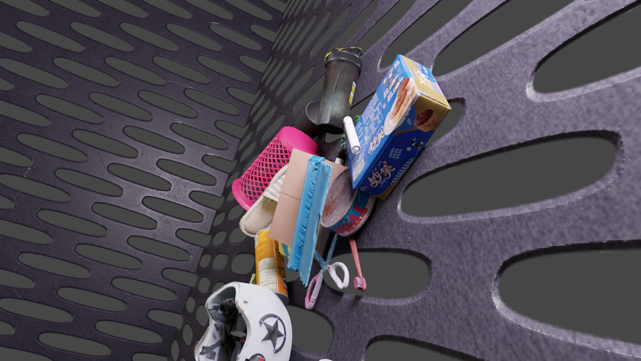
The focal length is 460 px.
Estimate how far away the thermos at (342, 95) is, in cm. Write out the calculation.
Edges: (345, 47), (335, 134)
Physical size across the line of sight ≈ 22.1 cm
Size in pixels = sqrt((345 - 335)^2 + (134 - 47)^2) = 88 px
Depth = focal length * physical size / size in pixels = 460 * 22.1 / 88 = 115.5 cm
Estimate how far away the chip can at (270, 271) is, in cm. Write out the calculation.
Edges: (266, 228), (286, 305)
Physical size across the line of sight ≈ 20.1 cm
Size in pixels = sqrt((286 - 266)^2 + (305 - 228)^2) = 80 px
Depth = focal length * physical size / size in pixels = 460 * 20.1 / 80 = 115.6 cm
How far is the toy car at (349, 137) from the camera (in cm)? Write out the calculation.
Edges: (355, 116), (356, 154)
Physical size across the line of sight ≈ 8.4 cm
Size in pixels = sqrt((356 - 355)^2 + (154 - 116)^2) = 38 px
Depth = focal length * physical size / size in pixels = 460 * 8.4 / 38 = 101.7 cm
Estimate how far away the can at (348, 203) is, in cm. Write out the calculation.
Edges: (347, 168), (347, 237)
Physical size across the line of sight ≈ 13.3 cm
Size in pixels = 237 - 168 = 69 px
Depth = focal length * physical size / size in pixels = 460 * 13.3 / 69 = 88.7 cm
